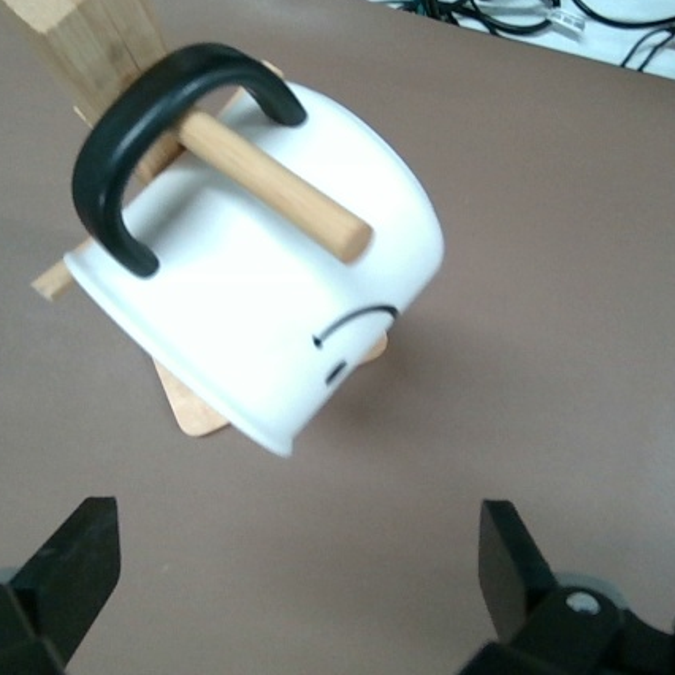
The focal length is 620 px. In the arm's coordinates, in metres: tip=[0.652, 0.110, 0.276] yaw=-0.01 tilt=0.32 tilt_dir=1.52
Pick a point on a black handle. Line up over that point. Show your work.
Black handle: pixel (165, 92)
Going straight down, the gripper lands at: (320, 479)
Error right in the picture ≈ -0.027 m
Error up in the picture ≈ 0.101 m
Picture right, in the arm's axes = (cos(yaw), sin(yaw)) = (cos(-0.01), sin(-0.01)) = (1.000, -0.010)
Picture up, in the arm's axes = (-sin(yaw), cos(yaw)) = (0.010, 1.000)
Move = error right * picture right + error up * picture up = -0.027 * (1.000, -0.010) + 0.101 * (0.010, 1.000) = (-0.026, 0.101) m
New position = tip + move = (0.652, 0.110) + (-0.026, 0.101) = (0.626, 0.211) m
Distance to move = sqrt((-0.026)^2 + 0.101^2) = 0.104 m
Already lined up (within 0.02 m)? 0.104 >= 0.02, so no
